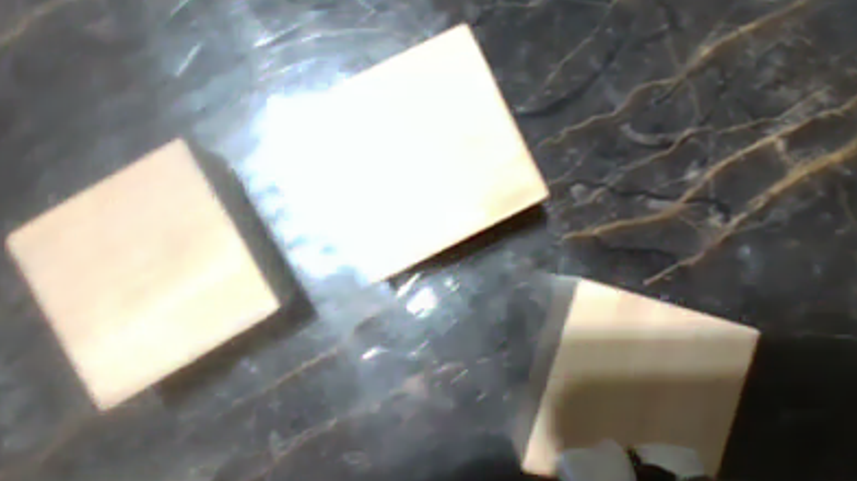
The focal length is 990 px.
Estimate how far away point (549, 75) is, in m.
0.28
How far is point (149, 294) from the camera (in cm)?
22.7
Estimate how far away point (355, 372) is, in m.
0.28
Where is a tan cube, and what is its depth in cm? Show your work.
Pixel: (151, 267)
Opposite edges: (102, 180), (201, 355)
Span in the image = sqrt((201 - 102)^2 + (355 - 180)^2) = 201 px
True span ≈ 4.6 cm
Depth = focal length * true span / span in the image = 990 * 4.6 / 201 = 22.7 cm
